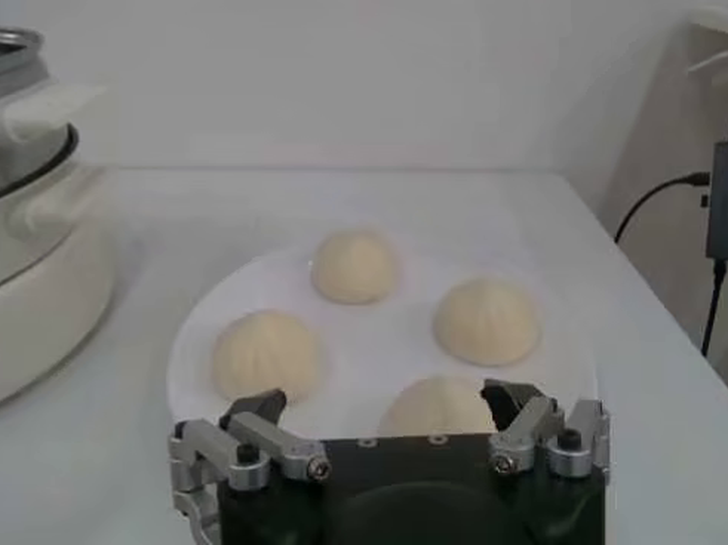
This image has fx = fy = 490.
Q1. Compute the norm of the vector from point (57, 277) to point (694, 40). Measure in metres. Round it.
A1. 0.75

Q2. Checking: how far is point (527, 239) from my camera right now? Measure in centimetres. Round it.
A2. 56

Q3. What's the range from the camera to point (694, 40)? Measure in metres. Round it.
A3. 0.61

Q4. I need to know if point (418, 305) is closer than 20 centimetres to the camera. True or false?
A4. False

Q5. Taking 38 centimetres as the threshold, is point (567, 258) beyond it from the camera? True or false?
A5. True

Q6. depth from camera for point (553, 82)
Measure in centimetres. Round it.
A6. 65

